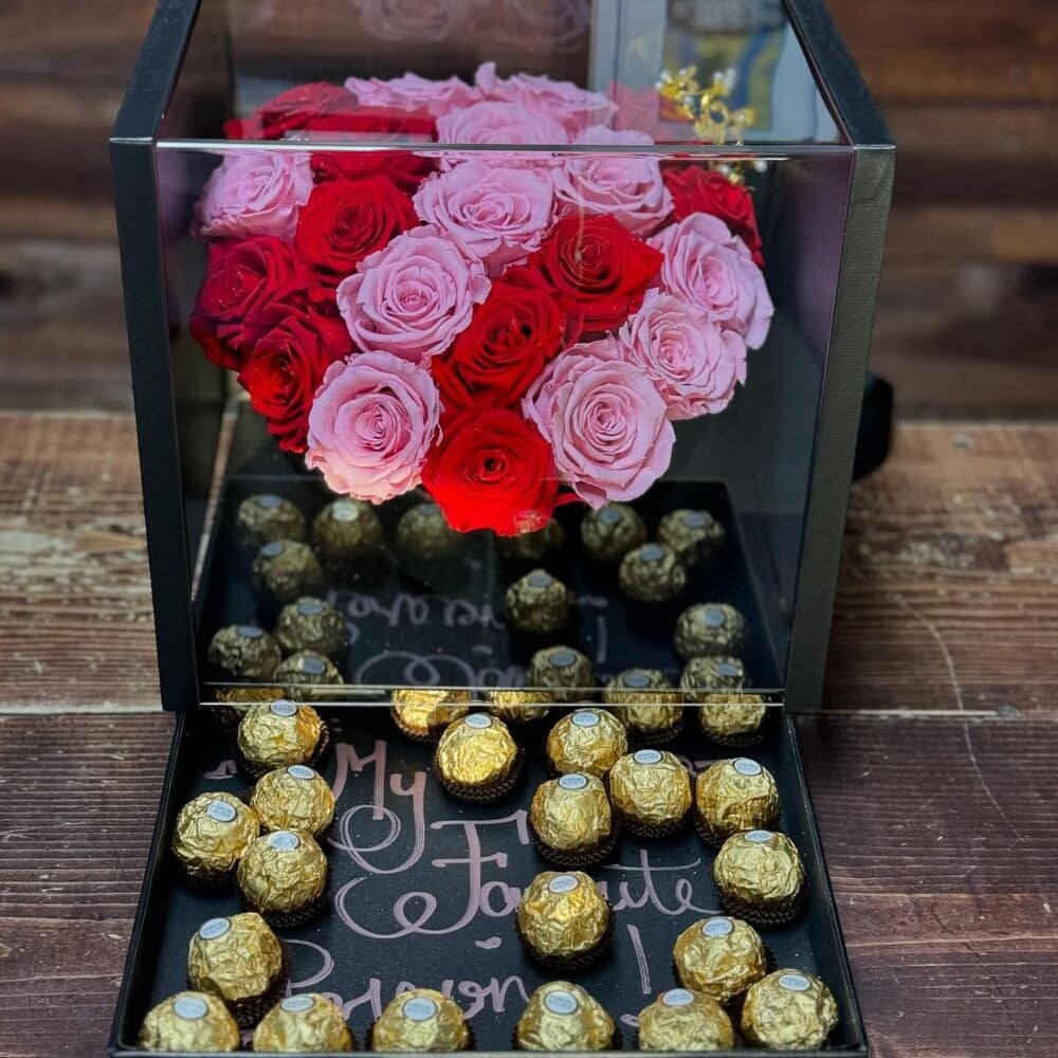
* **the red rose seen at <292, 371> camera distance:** 868 millimeters
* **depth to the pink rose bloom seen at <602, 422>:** 867 millimeters
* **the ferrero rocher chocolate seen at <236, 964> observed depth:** 801 millimeters
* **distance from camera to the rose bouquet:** 855 millimeters
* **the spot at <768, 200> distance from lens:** 897 millimeters
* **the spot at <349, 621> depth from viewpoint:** 962 millimeters
